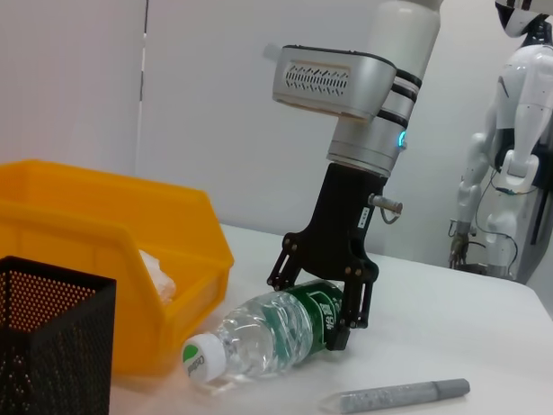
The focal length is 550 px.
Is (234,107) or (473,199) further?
(473,199)

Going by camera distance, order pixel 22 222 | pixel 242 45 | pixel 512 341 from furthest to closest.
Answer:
pixel 242 45, pixel 512 341, pixel 22 222

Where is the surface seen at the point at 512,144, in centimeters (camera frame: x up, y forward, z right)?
(20.9, 183.7, 78.2)

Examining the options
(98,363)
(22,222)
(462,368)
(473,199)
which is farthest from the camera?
(473,199)

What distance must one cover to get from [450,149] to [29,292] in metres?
2.20

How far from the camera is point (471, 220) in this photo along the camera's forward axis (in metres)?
2.19

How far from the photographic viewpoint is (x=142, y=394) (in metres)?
0.39

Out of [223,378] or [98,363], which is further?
[223,378]

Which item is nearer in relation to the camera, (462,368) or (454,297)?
(462,368)

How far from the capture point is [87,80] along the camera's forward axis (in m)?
0.69

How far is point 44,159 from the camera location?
63.3cm

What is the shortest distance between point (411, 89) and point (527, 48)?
1609 mm

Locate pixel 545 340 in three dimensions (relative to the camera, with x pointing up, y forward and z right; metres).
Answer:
(-0.136, 0.564, 0.273)

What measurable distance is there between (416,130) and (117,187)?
1.99 meters

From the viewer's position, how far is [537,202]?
6.035 ft

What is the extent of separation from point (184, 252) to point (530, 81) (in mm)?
1547

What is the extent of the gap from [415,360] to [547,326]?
0.21 m

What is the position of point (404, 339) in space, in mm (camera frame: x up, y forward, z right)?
(-126, 525, 122)

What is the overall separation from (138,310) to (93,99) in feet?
1.40

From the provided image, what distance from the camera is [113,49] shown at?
0.74 meters

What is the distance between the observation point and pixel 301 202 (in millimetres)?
807

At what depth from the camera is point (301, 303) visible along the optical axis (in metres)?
0.43

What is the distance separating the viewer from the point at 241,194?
825 millimetres
